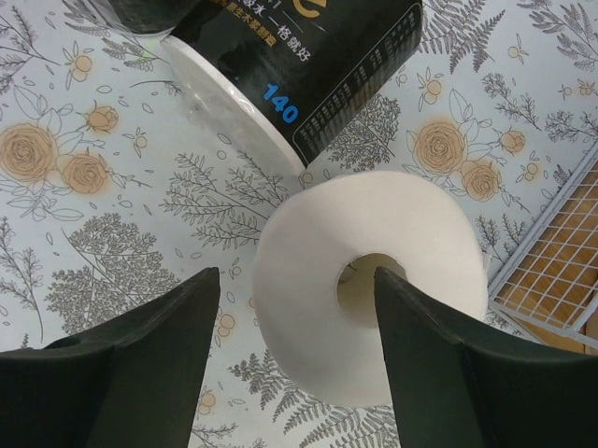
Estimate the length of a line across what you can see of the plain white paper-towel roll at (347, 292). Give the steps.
Actual size ~ 10.8 cm
Endpoints: (275, 358), (452, 198)
Apparent size = sqrt((452 - 275)**2 + (358 - 198)**2) = 239 px
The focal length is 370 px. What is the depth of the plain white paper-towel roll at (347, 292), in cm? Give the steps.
Distance from the camera = focal length * actual size / apparent size = 370 * 10.8 / 239 = 16.7 cm
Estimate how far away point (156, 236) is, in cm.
25.5
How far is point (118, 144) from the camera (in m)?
0.25
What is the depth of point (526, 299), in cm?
24.8
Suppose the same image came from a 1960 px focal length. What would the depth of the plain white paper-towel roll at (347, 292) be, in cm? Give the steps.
Distance from the camera = focal length * actual size / apparent size = 1960 * 10.8 / 239 = 88.6 cm
